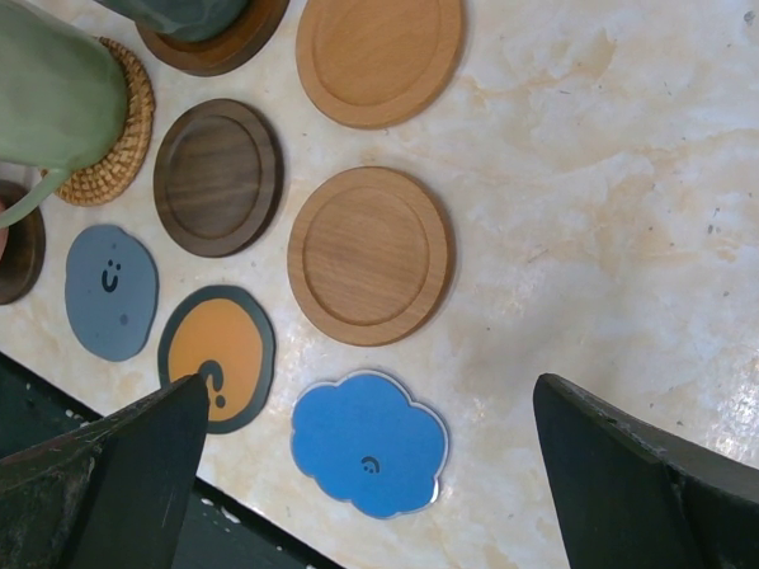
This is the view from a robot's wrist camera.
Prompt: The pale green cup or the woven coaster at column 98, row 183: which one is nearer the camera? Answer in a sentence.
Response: It's the pale green cup.

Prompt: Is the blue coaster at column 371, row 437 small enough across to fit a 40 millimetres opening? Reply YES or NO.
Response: NO.

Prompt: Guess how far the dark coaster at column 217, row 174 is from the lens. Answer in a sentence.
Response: It's roughly 312 millimetres from the lens.

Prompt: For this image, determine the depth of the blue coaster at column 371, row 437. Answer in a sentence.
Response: The blue coaster at column 371, row 437 sits about 283 millimetres away.

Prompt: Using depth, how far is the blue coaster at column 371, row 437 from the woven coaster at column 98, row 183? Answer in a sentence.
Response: It comes to 238 millimetres.

